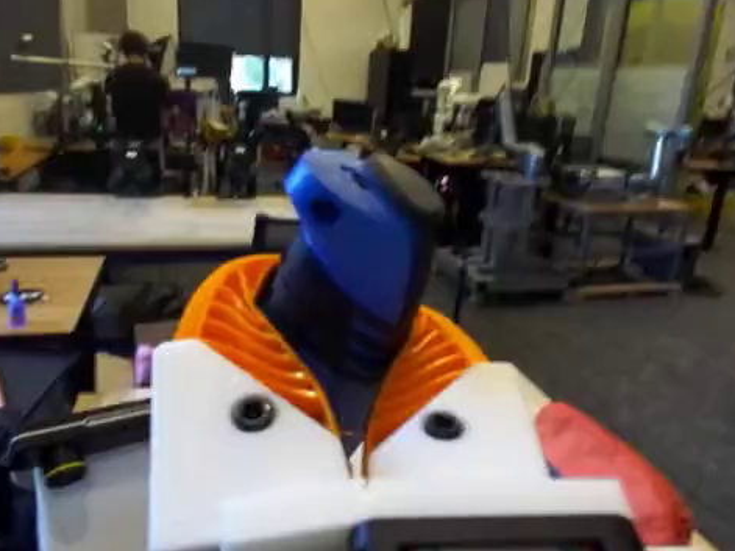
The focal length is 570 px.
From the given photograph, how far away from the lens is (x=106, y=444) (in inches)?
12.29

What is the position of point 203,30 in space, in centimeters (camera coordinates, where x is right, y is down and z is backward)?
(-161.5, -241.6, -552.9)

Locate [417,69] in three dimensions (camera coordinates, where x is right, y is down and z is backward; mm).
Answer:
(510, -2123, -5855)

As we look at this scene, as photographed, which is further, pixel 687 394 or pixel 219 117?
pixel 219 117

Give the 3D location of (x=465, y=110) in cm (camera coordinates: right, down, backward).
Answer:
(85.7, -145.1, -500.2)

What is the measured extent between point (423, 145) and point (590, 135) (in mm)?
1819

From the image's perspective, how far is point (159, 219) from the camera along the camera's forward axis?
2.494 metres

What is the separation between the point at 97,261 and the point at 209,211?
35.80 inches

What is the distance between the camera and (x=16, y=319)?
134.4 cm

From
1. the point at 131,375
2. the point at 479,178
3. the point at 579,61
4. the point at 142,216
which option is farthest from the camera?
the point at 579,61

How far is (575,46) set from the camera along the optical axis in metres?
5.545

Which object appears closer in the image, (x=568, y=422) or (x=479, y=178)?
(x=568, y=422)

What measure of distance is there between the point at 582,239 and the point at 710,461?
220.2 cm

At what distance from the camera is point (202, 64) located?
480.4cm

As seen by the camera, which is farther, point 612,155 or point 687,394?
point 612,155

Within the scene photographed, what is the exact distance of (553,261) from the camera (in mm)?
4648

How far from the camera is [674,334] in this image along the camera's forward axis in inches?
152.84

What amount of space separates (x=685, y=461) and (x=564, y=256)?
2412 millimetres

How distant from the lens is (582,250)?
4.487 meters

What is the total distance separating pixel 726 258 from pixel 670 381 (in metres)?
3.419

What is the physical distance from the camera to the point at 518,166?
14.728ft

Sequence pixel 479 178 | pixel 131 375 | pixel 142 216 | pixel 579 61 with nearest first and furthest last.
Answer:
pixel 131 375
pixel 142 216
pixel 479 178
pixel 579 61
